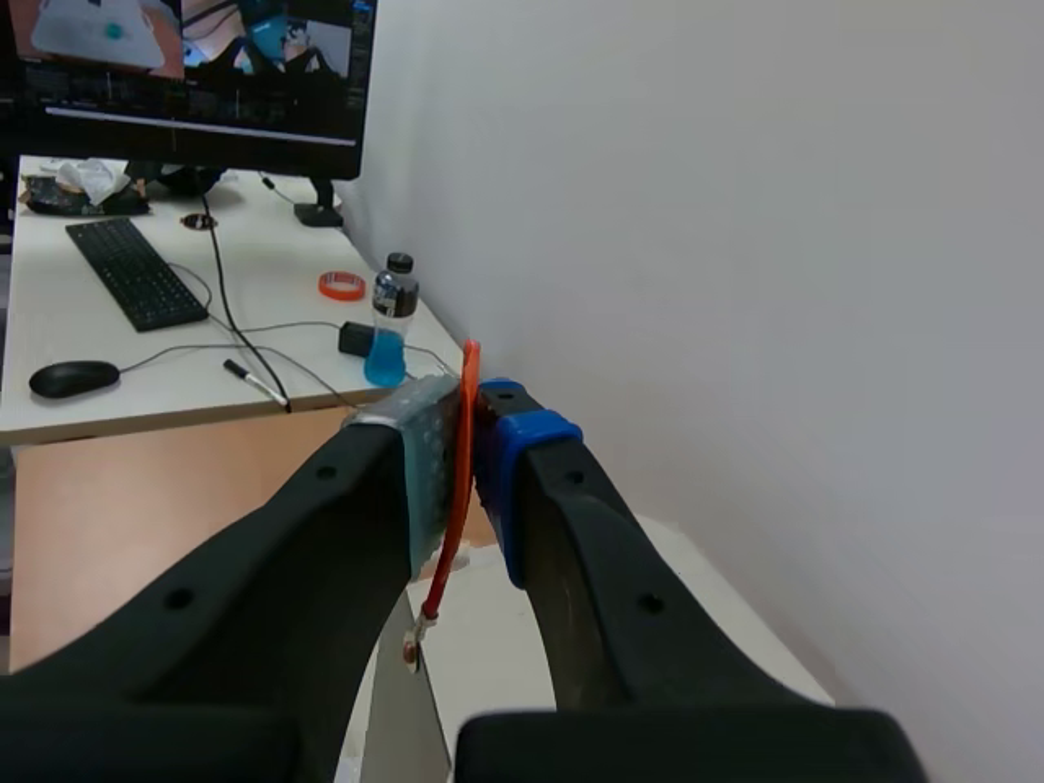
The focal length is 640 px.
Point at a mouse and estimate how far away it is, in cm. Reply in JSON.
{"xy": [67, 379], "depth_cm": 85.6}
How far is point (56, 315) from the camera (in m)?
0.987
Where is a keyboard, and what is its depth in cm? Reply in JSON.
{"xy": [147, 289], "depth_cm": 108.3}
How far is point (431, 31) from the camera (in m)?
1.152
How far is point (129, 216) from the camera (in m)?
1.307
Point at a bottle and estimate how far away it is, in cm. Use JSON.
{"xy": [397, 289], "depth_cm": 95.9}
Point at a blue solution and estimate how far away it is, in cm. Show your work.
Pixel: (385, 362)
Edges: (384, 330), (384, 385)
Size in the image = 385 - 330 = 55 px
True size ≈ 9.2 cm
Distance from the camera = focal length * true size / size in the image = 640 * 9.2 / 55 = 107.1 cm
